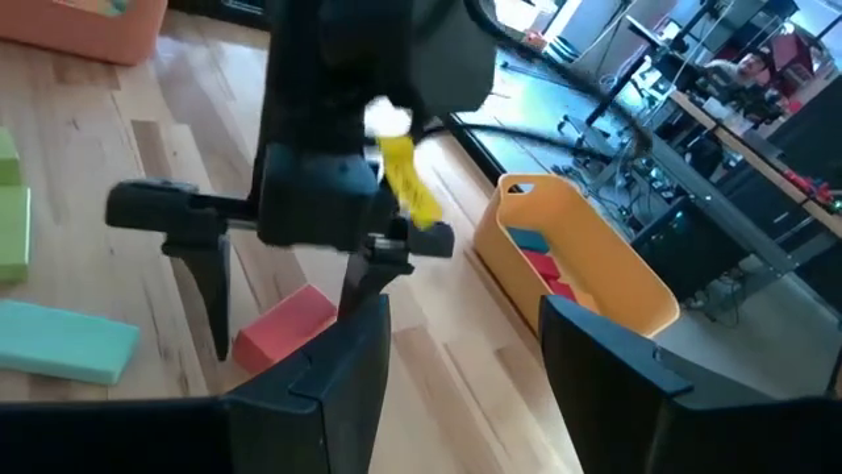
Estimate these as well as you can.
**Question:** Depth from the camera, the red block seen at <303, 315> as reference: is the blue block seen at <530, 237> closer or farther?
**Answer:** farther

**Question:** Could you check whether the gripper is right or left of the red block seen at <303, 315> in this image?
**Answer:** right

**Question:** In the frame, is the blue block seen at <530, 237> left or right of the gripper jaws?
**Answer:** right

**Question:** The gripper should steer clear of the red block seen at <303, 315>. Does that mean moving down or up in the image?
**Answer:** up

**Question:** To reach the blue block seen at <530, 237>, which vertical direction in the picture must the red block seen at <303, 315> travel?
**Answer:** up

